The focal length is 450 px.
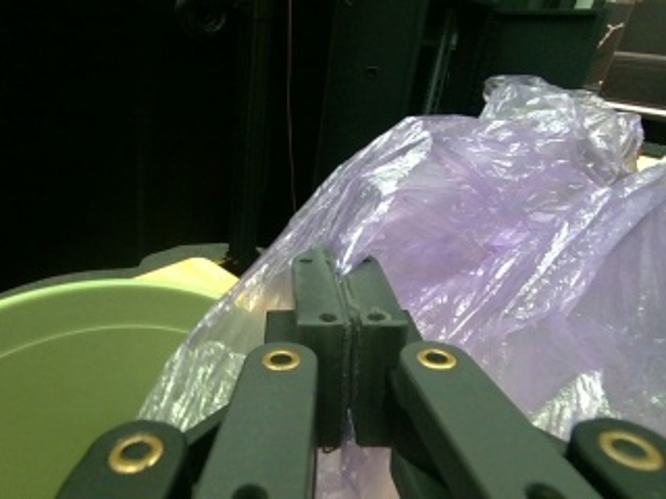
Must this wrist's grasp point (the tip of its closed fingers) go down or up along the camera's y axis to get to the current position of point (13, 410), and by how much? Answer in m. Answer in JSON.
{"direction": "down", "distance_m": 0.086}

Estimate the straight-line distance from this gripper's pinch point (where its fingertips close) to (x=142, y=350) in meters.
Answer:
0.215

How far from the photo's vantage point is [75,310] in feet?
0.852

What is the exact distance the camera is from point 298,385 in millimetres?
64

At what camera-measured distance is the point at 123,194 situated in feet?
4.623

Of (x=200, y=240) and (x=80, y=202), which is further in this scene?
(x=200, y=240)

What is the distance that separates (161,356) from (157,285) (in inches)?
1.86

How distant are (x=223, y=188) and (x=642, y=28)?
4.800ft

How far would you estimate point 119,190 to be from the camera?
139.1 cm

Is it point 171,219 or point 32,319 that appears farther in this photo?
point 171,219

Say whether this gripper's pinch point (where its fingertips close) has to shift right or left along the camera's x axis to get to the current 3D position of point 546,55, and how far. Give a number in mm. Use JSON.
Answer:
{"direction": "right", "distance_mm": 712}

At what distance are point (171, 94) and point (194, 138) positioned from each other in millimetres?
171

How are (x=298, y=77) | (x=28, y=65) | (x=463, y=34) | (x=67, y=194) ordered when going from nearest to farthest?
(x=28, y=65) → (x=67, y=194) → (x=298, y=77) → (x=463, y=34)

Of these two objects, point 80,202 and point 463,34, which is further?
point 463,34

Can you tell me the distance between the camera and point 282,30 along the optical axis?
1.432m

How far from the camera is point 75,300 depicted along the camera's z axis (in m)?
0.258

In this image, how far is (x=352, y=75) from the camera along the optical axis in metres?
1.543

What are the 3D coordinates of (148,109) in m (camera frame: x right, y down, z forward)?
(-0.573, -0.437, 1.357)

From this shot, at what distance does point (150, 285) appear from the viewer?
0.274m

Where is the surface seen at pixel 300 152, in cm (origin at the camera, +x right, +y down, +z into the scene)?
(-12.3, -35.9, 167.7)

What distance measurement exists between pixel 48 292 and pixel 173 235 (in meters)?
1.435

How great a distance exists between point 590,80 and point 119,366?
1781 millimetres

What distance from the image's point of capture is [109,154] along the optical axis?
4.333 ft

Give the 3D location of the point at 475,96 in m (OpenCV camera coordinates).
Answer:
(0.581, -0.630, 1.916)

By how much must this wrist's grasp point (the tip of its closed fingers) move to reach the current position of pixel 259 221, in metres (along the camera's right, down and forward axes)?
(-0.293, -0.117, 1.658)

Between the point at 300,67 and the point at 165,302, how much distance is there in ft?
4.594

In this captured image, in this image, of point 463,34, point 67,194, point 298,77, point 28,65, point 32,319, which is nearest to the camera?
point 32,319
